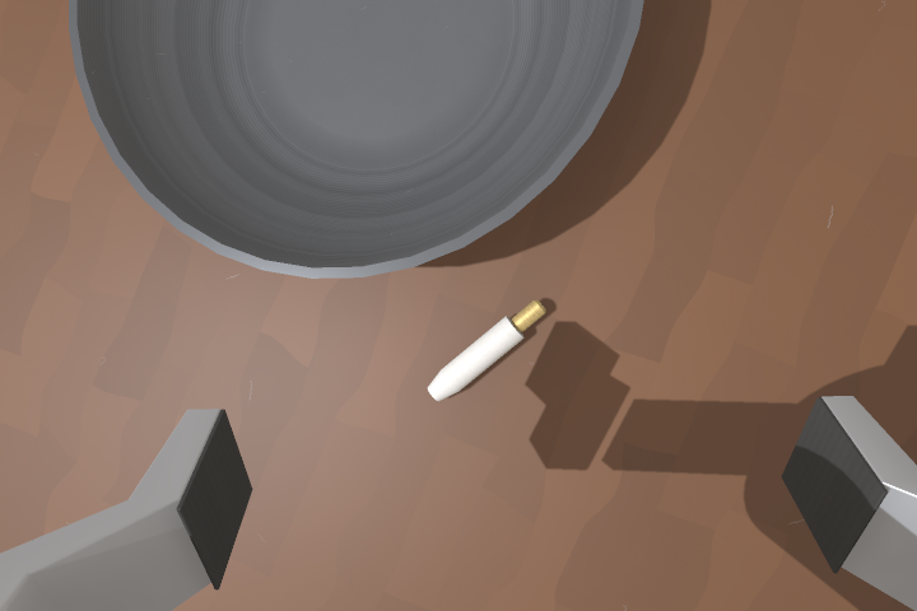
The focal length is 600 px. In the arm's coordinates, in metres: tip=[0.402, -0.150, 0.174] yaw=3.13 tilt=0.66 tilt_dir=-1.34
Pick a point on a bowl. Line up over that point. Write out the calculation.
Bowl: pixel (345, 117)
Where the gripper would land, going straight down: (544, 387)
Error right in the image ≈ -0.064 m
Error up in the image ≈ 0.090 m
Image right, in the arm's axes = (cos(yaw), sin(yaw)) = (cos(3.13), sin(3.13)) = (-1.000, 0.012)
Image up, in the arm's axes = (-sin(yaw), cos(yaw)) = (-0.012, -1.000)
Move = error right * image right + error up * image up = -0.064 * (-1.000, 0.012) + 0.090 * (-0.012, -1.000) = (0.063, -0.091) m
Target = tip + move = (0.402, -0.150) + (0.063, -0.091) = (0.465, -0.241) m
Length of the move = sqrt(0.063^2 + (-0.091)^2) = 0.111 m
Lined up already (within 0.02 m)? 0.111 >= 0.02, so no
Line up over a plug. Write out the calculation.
Plug: pixel (484, 351)
Where the gripper would land, going straight down: (544, 387)
Error right in the image ≈ -0.017 m
Error up in the image ≈ 0.012 m
Image right, in the arm's axes = (cos(yaw), sin(yaw)) = (cos(3.13), sin(3.13)) = (-1.000, 0.012)
Image up, in the arm's axes = (-sin(yaw), cos(yaw)) = (-0.012, -1.000)
Move = error right * image right + error up * image up = -0.017 * (-1.000, 0.012) + 0.012 * (-0.012, -1.000) = (0.017, -0.012) m
Target = tip + move = (0.402, -0.150) + (0.017, -0.012) = (0.419, -0.162) m
Length of the move = sqrt(0.017^2 + (-0.012)^2) = 0.021 m
Lined up already (within 0.02 m)? 0.021 >= 0.02, so no
